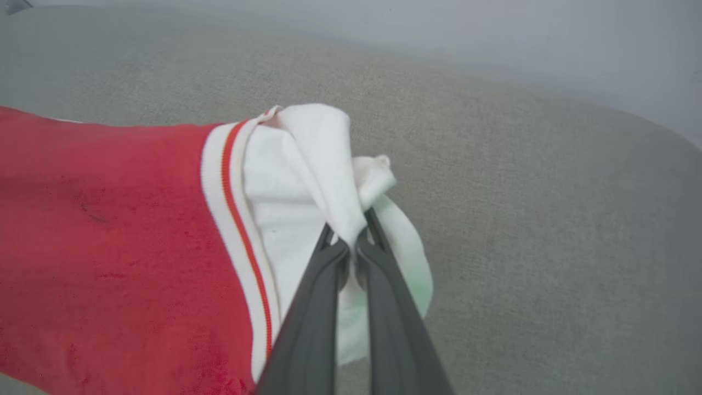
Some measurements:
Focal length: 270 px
What's the depth to point [491, 362]? Tell me briefly.
Answer: Maybe 19 cm.
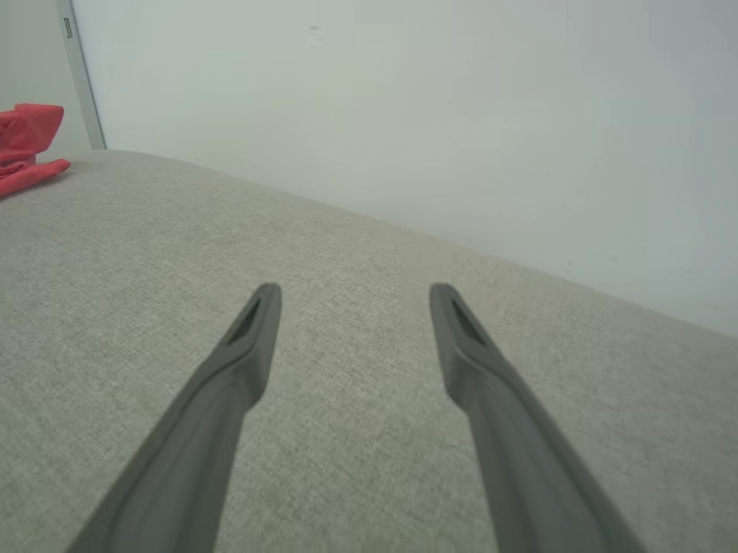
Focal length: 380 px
What's the depth to point [122, 77]? Tell me briefly.
Answer: Maybe 70 cm.
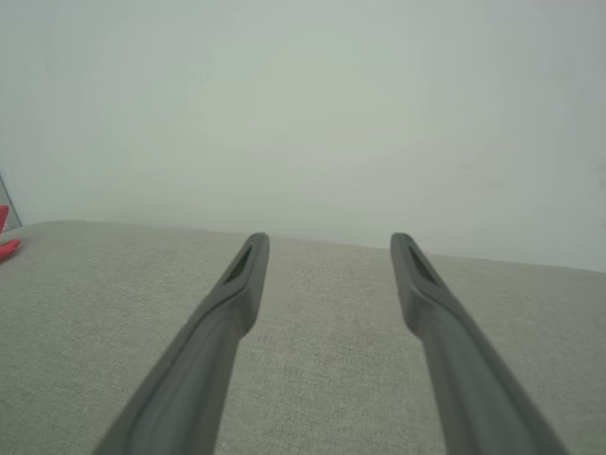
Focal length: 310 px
What's the depth to point [57, 263]? Tell me briefly.
Answer: Maybe 44 cm.
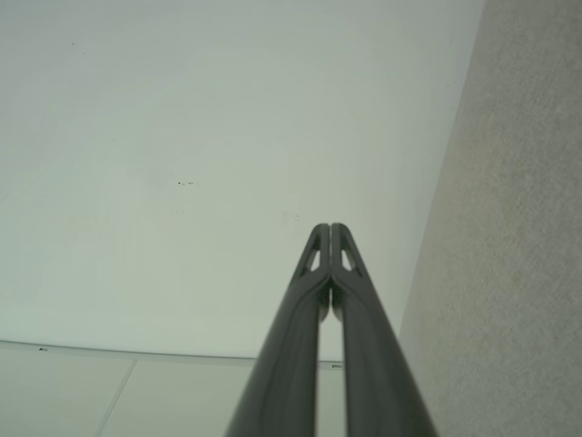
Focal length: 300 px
What's the depth to point [526, 107]? Tell me briefly.
Answer: Maybe 18 cm.
